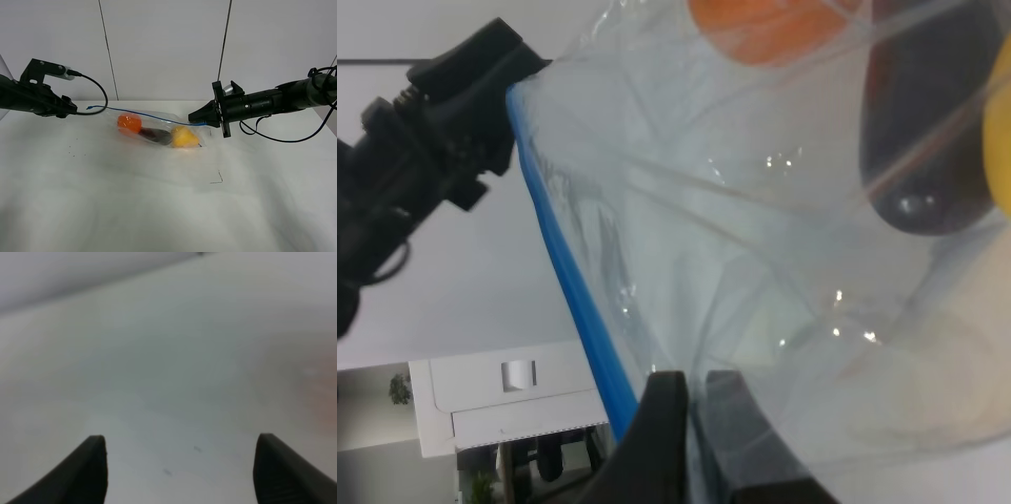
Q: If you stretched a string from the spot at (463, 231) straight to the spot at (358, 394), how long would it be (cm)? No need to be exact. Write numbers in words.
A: one hundred fifty-nine centimetres
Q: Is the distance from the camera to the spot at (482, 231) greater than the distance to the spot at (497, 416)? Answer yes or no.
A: no
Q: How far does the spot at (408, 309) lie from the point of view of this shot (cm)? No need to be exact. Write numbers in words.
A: eighty-three centimetres
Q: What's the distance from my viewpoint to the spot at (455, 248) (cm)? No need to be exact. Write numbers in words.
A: eighty centimetres
